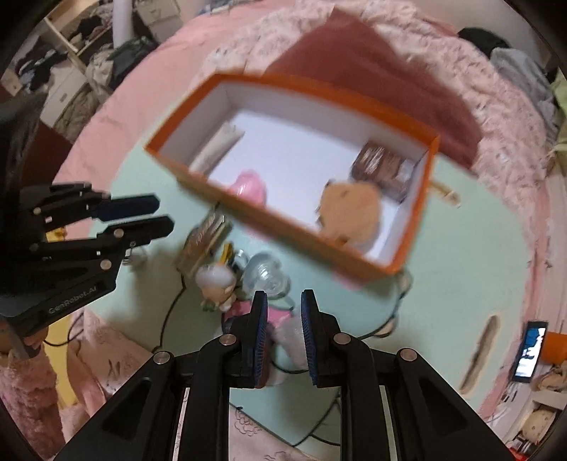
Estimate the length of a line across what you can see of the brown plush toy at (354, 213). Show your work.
Real span ≈ 5.0 cm
Edges: (318, 213), (380, 213)
Span in pixels = 380 − 318 = 62 px
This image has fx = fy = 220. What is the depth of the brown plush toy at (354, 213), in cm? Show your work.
Distance = focal length × real span / span in pixels = 220 × 5.0 / 62 = 17.7 cm
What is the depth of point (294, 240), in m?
0.184
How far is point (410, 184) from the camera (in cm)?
16.8
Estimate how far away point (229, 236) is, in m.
0.201
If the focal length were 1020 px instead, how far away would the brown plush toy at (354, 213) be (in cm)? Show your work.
Distance = focal length × real span / span in pixels = 1020 × 5.0 / 62 = 82.3 cm
